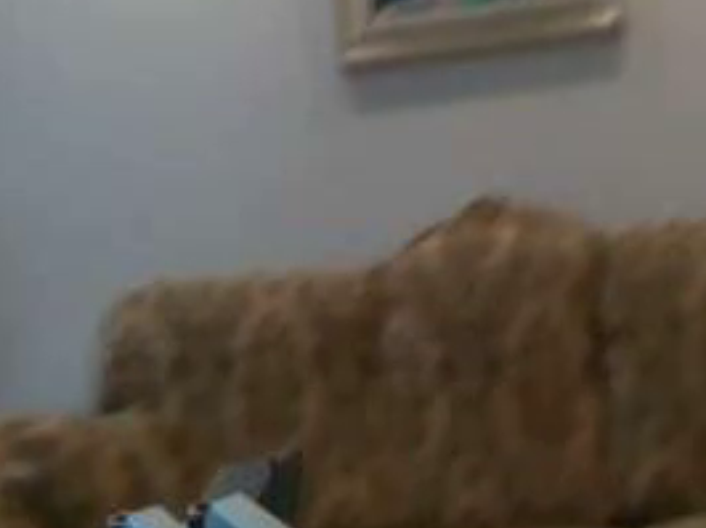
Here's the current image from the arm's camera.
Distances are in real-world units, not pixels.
The distance separating the spot at column 394, row 362 and the spot at column 282, row 51 is roughly 78 centimetres.
The distance from the camera to the spot at column 282, row 51 is 246 centimetres.
From the viewpoint of this photo, the spot at column 126, row 242 is 255 centimetres away.
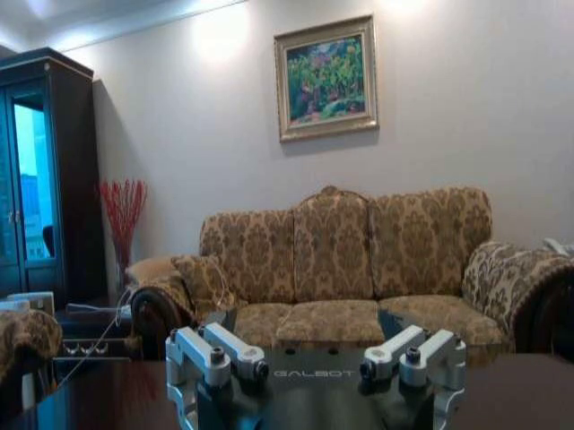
The distance separating the spot at column 121, row 64 and the spot at column 19, row 116 is roughly 88 centimetres.
The distance from the camera to the spot at column 522, row 224 is 204 centimetres.
From the viewpoint of this photo, the spot at column 121, row 64 is 268 centimetres away.
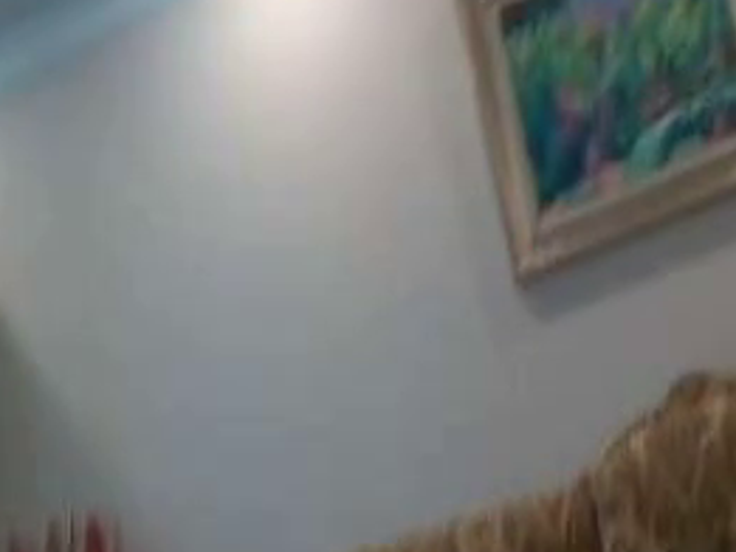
The distance separating the spot at column 18, row 336 and the spot at column 215, row 237 is roughly 67 centimetres.
The distance from the camera to the spot at column 215, row 237 is 278 centimetres.
From the viewpoint of this photo, the spot at column 193, row 319 is 278 centimetres away.
